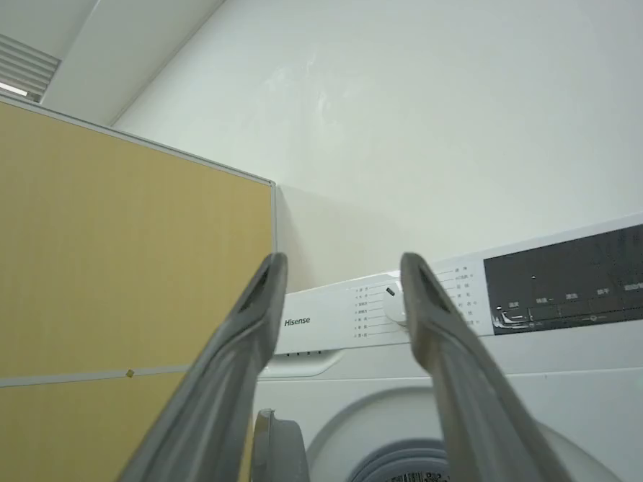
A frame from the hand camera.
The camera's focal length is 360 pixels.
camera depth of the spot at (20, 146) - 860 mm.
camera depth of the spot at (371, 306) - 489 mm.
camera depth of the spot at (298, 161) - 1317 mm.
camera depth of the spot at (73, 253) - 898 mm.
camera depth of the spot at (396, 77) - 1001 mm.
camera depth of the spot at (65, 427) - 820 mm.
